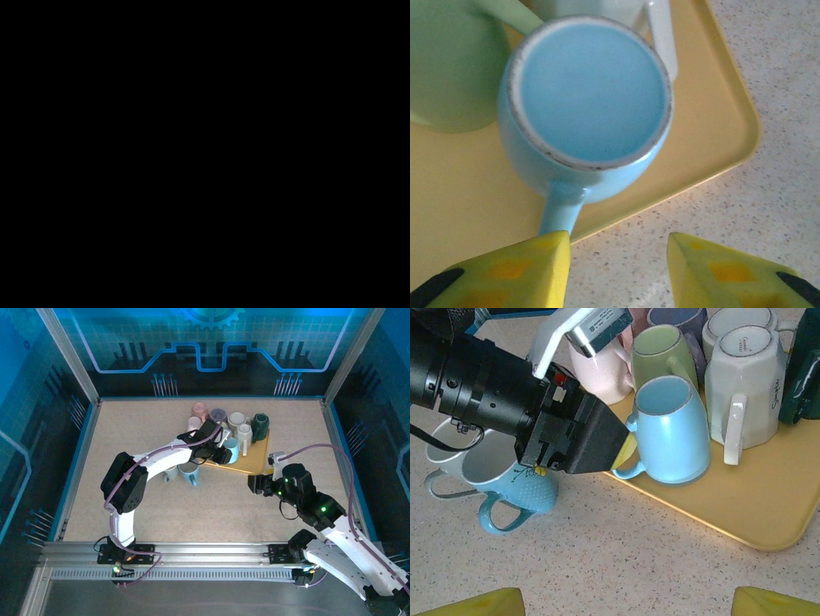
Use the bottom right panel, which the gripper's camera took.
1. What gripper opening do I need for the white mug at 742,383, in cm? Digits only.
7.6
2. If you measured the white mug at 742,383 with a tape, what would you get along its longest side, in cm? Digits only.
13.5
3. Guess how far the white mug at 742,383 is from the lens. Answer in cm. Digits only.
28.4
